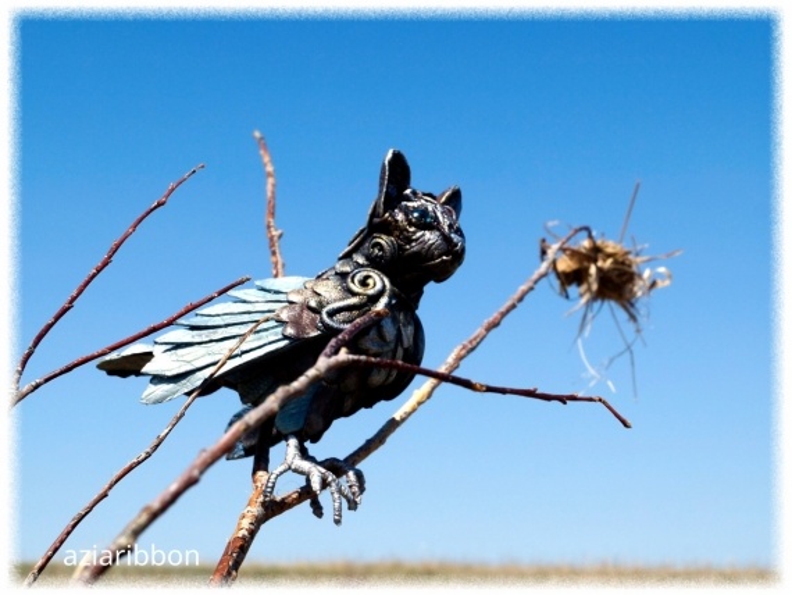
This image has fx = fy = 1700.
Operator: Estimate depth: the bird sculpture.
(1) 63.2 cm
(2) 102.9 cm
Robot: 1
